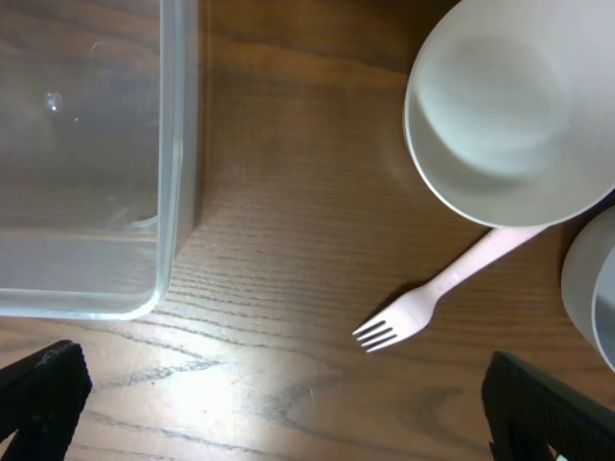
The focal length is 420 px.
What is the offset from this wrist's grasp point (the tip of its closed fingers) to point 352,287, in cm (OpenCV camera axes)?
(3.5, 0.2, 17.4)

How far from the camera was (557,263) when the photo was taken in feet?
0.90

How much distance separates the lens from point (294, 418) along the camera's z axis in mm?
284

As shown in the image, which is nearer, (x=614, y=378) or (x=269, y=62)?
(x=269, y=62)

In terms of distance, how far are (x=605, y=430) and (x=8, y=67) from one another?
0.996 feet

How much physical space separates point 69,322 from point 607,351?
1.094 ft

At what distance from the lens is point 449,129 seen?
0.25 meters

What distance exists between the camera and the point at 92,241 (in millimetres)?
253

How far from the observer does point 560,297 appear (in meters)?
0.28

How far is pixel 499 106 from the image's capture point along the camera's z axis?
0.823ft

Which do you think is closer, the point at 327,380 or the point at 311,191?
the point at 311,191

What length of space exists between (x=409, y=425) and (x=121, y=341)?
8.00 inches

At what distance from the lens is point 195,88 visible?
0.789ft

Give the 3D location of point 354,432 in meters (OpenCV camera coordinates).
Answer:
(0.032, 0.139, 0.288)

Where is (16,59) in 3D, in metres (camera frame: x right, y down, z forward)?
(-0.171, -0.101, 0.231)

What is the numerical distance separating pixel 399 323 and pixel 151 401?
0.17 m

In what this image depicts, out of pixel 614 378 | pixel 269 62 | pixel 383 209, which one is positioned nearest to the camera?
pixel 269 62

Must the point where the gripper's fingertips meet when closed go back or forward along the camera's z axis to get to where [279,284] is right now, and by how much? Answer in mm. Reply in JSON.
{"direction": "forward", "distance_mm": 171}

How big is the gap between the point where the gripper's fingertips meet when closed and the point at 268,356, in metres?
0.19

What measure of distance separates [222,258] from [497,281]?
0.18 meters

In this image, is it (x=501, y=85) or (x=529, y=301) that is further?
(x=529, y=301)

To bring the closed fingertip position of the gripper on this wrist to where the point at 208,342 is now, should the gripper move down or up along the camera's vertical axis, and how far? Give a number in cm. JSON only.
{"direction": "down", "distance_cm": 3.9}

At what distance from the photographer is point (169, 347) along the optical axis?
0.884 feet

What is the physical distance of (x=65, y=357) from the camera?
0.08 meters

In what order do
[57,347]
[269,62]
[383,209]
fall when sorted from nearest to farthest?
1. [57,347]
2. [269,62]
3. [383,209]

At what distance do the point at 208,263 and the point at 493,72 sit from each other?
0.672 ft

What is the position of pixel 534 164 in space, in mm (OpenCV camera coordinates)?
(134, -39, 254)
